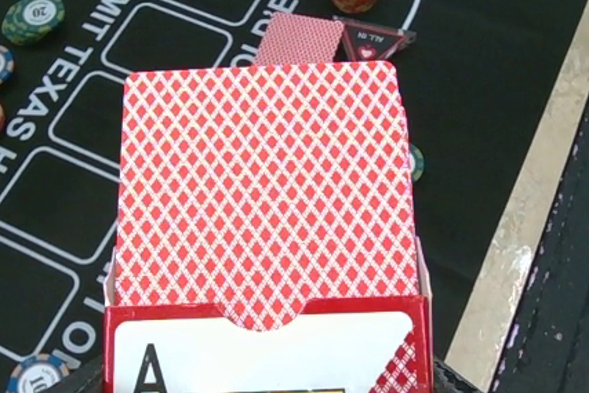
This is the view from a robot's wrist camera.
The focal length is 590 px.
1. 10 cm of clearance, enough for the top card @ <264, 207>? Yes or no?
yes
